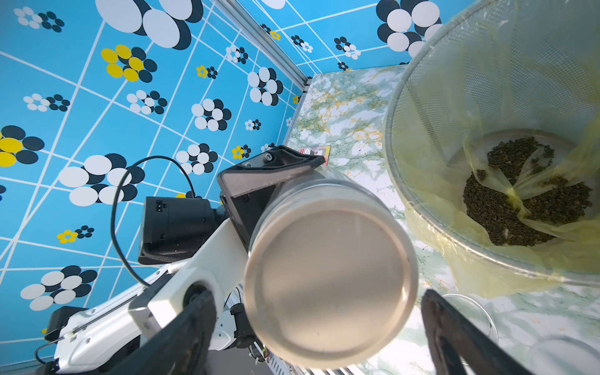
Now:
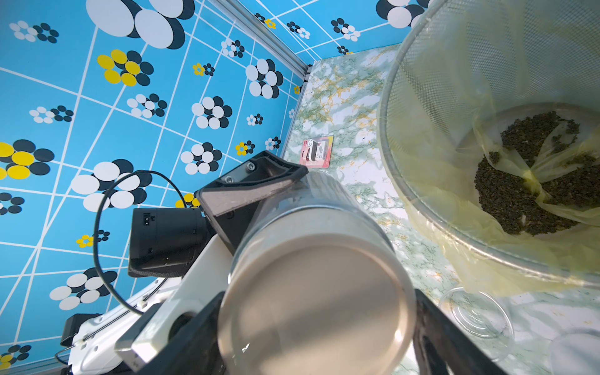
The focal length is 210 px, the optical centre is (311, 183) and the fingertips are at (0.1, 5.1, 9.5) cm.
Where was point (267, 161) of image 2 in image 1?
[284, 153]
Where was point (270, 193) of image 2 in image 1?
[289, 177]
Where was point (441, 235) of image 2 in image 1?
[441, 237]
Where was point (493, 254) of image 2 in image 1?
[488, 254]
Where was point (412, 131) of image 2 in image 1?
[412, 144]
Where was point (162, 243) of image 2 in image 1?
[173, 230]
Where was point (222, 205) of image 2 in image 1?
[241, 186]
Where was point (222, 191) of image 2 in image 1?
[243, 173]
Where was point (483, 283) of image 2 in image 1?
[475, 285]
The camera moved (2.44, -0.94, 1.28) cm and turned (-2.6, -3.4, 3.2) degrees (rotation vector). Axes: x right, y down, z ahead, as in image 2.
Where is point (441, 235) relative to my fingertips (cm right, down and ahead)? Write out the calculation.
Match in image 1: (441, 237)
Lens distortion: small
Without the rotation = (441, 237) rotated by (2.6, 3.4, -3.2) degrees = (460, 221)
Disparity in x = 460 - 441 = 19 px
Pixels from centre = 460 - 311 = 149 px
Depth = (focal length · move right - pixels from centre · move ahead) / disparity = (210 · 2.44 - 149 · 1.28) / 19 = (512.4 - 190.72) / 19 = 321.68 / 19 = 16.9 cm
Right of the camera ≈ 10.4 cm
Down from the camera ≈ 3.9 cm
Offset = (right, down, depth) - fingertips = (10.4, 3.9, 16.9) - (0.1, 5.1, 9.5) = (10.3, -1.2, 7.4) cm
Between the fingers? no
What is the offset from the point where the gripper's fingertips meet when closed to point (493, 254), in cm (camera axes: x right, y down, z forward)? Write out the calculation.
Match in image 1: (488, 254)
Lens distortion: small
Without the rotation = (488, 254) rotated by (2.6, 3.4, -3.2) degrees = (511, 236)
Disparity in x = 511 - 493 = 18 px
Pixels from centre = 511 - 311 = 200 px
Depth = (focal length · move right - pixels from centre · move ahead) / disparity = (210 · 2.44 - 200 · 1.28) / 18 = (512.4 - 256) / 18 = 256.4 / 18 = 14.2 cm
Right of the camera ≈ 12.3 cm
Down from the camera ≈ 4.5 cm
Offset = (right, down, depth) - fingertips = (12.3, 4.5, 14.2) - (0.1, 5.1, 9.5) = (12.2, -0.6, 4.7) cm
Between the fingers? no
